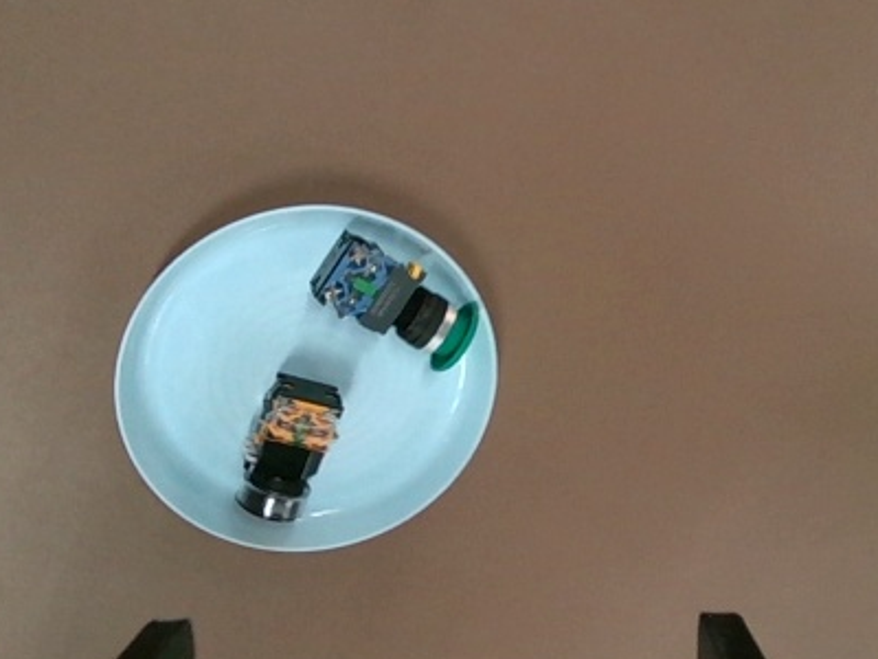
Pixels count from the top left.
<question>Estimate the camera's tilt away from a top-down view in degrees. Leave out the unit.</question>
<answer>24</answer>
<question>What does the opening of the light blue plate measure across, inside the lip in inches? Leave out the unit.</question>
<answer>7.0</answer>
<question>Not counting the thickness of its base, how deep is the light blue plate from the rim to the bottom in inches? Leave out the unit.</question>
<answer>0.6</answer>
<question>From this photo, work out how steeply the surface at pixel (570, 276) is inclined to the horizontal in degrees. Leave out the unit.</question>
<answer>0</answer>
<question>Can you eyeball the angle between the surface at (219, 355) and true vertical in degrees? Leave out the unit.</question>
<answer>87</answer>
